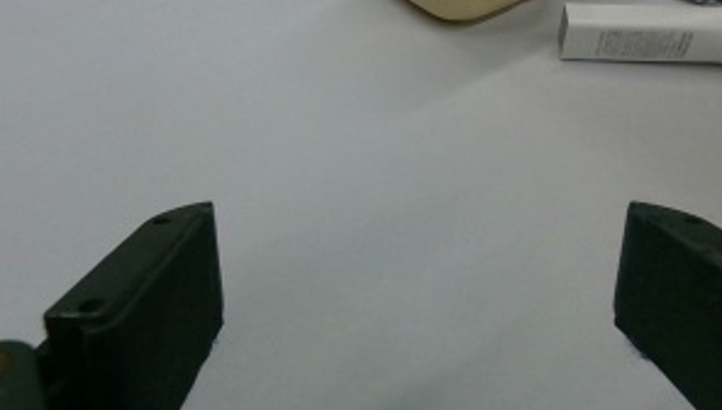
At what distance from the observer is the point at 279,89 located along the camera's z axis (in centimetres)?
23.9

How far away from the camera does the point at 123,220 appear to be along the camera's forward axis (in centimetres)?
19.2

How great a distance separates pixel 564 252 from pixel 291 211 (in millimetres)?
95

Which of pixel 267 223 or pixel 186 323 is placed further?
pixel 267 223

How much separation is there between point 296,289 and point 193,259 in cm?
8.3

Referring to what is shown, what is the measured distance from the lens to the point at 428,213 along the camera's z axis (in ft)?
0.613

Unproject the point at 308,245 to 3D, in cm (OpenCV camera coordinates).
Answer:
(-1.8, 1.4, 18.0)

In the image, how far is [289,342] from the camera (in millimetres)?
157

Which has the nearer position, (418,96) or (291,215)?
(291,215)

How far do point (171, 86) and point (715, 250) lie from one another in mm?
227

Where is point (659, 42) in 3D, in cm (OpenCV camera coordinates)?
(13.3, -7.2, 22.8)

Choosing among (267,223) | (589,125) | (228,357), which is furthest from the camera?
(589,125)

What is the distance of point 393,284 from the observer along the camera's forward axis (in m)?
0.168

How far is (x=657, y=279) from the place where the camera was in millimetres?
83

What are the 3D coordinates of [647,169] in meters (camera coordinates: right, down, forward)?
(0.109, -0.013, 0.196)

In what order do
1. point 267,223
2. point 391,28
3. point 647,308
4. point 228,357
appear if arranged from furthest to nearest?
point 391,28
point 267,223
point 228,357
point 647,308

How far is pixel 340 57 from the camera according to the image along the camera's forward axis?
0.254 m

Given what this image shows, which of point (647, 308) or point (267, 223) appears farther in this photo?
point (267, 223)

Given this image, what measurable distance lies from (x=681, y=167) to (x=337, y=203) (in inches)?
5.15

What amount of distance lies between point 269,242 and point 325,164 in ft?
0.134

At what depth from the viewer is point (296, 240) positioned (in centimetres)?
18.2

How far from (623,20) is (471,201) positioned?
11.6 centimetres

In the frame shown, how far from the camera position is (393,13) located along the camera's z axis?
27.9cm
